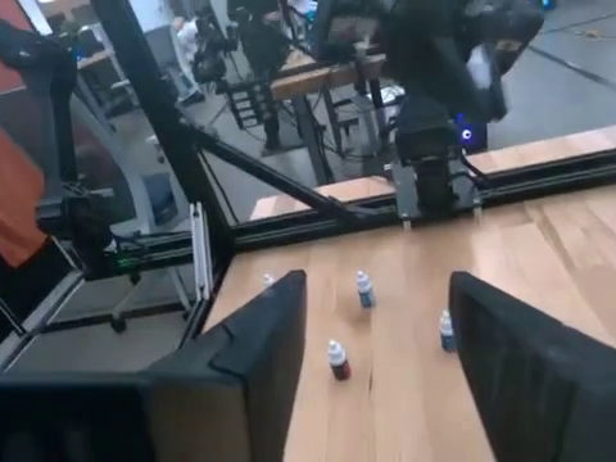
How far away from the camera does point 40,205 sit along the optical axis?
2.307 ft

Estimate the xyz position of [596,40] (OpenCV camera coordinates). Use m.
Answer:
(2.692, -1.782, 3.663)

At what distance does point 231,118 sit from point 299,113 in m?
0.34

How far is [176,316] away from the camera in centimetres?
209.4

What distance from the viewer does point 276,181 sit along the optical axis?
0.64 m

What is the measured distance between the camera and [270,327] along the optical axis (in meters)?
0.08

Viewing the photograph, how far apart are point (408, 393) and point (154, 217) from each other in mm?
1621

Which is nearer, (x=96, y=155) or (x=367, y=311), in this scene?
(x=367, y=311)

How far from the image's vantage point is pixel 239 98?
6.629ft

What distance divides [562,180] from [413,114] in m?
0.26

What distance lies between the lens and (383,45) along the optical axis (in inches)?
10.90

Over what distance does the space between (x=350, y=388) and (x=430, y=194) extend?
1.080 ft

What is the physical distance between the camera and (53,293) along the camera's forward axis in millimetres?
2614

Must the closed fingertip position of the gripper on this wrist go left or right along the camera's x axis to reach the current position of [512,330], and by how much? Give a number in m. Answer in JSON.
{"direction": "right", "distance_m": 0.017}

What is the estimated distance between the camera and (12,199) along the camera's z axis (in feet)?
7.14

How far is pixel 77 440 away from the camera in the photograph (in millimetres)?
38

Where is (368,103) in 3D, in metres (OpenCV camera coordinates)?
(0.483, -1.003, 3.239)

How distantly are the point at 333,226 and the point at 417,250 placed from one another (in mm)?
152

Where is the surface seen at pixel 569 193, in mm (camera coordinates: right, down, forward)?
(392, -57, 594)

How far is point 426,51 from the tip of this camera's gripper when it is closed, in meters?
0.22

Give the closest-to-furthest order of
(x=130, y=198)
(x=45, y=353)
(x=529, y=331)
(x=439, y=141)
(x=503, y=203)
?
(x=529, y=331)
(x=439, y=141)
(x=503, y=203)
(x=130, y=198)
(x=45, y=353)

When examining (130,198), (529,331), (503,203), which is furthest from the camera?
(130,198)

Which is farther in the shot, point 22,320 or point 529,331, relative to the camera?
point 22,320

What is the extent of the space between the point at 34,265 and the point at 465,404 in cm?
277.8

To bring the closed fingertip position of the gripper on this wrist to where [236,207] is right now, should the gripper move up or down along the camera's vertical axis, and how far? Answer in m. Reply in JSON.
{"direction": "up", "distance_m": 0.059}

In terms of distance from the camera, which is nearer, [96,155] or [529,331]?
[529,331]

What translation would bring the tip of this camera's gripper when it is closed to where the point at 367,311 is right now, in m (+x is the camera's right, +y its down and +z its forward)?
(0.056, 0.081, 0.406)
